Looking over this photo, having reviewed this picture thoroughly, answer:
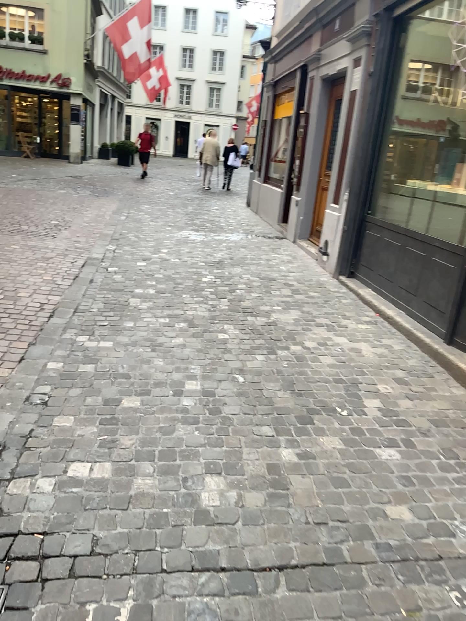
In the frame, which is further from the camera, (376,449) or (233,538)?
(376,449)

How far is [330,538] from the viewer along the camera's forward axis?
1.93 metres

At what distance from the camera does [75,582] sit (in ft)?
5.46

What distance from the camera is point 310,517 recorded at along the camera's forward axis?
6.70 feet

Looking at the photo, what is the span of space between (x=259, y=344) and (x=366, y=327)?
105 cm

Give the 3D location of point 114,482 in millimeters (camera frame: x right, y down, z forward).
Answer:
(-491, 746, 2152)

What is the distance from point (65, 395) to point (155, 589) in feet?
4.62

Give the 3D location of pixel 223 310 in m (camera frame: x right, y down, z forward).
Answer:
(-0.08, 0.06, 4.42)

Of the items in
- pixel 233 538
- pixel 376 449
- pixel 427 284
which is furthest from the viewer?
pixel 427 284

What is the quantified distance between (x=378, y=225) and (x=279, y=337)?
1.69 m

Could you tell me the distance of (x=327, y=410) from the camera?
2914mm

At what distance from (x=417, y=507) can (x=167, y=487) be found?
41.1 inches

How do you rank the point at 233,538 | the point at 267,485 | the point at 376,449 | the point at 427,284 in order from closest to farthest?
the point at 233,538, the point at 267,485, the point at 376,449, the point at 427,284

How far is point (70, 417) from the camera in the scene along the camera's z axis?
2623 mm

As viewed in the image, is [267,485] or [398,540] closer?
[398,540]

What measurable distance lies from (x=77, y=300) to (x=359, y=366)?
2.36 m

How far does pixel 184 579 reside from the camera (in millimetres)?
1712

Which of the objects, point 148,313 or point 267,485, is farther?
point 148,313

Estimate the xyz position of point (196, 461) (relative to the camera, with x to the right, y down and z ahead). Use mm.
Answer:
(-161, 714, 2348)

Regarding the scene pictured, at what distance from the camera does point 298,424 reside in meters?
2.73

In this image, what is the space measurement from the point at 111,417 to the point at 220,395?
2.12 ft

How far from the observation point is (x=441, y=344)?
3.86 m

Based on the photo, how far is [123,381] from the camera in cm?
305
